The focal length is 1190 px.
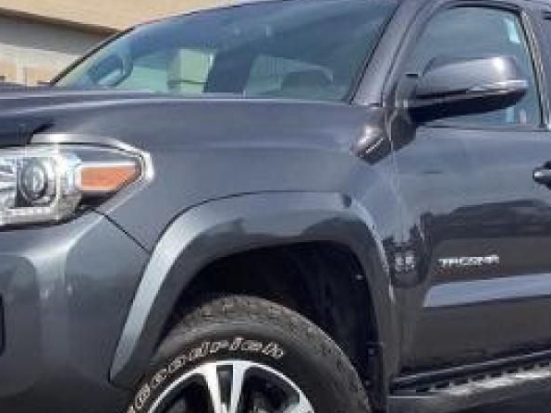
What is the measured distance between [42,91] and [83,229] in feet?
2.45

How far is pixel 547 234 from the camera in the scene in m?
4.62

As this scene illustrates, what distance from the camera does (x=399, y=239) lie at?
381 cm

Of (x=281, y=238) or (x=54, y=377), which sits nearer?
(x=54, y=377)

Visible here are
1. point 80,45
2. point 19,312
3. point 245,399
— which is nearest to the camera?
point 19,312

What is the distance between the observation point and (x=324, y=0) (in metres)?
4.58

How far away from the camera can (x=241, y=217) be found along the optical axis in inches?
128

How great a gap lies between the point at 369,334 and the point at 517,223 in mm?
984

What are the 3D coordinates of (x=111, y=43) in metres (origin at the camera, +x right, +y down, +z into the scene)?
(-0.71, -0.70, 5.22)

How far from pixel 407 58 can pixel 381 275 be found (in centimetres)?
87

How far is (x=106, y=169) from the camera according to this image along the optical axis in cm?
297

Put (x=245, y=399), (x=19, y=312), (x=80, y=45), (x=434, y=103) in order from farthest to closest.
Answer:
(x=80, y=45)
(x=434, y=103)
(x=245, y=399)
(x=19, y=312)

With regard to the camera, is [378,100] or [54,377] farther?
[378,100]

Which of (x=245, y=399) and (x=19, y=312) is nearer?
(x=19, y=312)

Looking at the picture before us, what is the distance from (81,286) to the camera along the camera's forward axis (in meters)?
2.84

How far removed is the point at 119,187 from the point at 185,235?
0.71ft

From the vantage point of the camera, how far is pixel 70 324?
9.24 feet

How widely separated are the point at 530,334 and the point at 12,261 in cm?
245

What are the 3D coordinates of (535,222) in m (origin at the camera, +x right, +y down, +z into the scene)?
(0.97, 0.06, 4.55)

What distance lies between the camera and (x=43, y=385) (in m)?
2.78

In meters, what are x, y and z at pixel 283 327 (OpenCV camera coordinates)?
(0.02, 0.34, 3.33)

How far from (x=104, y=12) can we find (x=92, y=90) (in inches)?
435

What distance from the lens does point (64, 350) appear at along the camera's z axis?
280 cm
